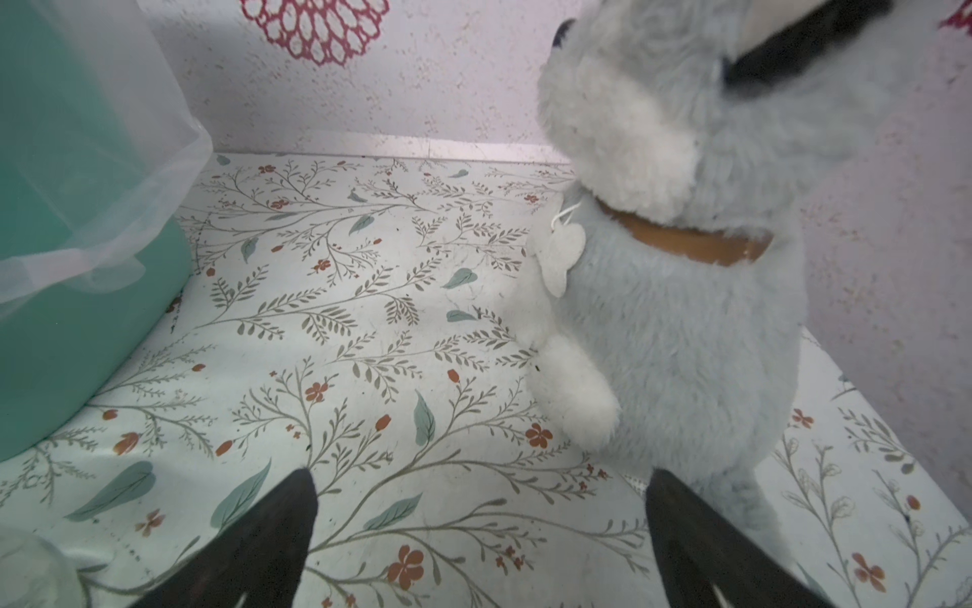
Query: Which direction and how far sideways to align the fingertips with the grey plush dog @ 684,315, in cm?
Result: 7.8 centimetres to the right
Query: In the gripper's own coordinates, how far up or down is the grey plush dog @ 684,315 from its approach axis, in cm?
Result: 2.2 centimetres up
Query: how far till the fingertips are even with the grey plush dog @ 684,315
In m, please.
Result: about 0.054 metres
